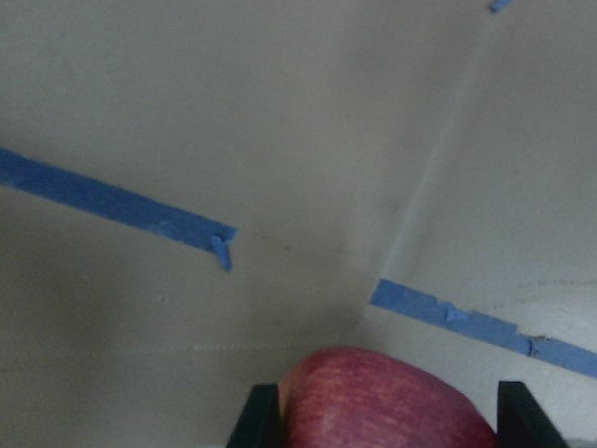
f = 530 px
Find: distance between gripper tips and the red apple. No need to be exact.
Around 25 mm to the red apple.

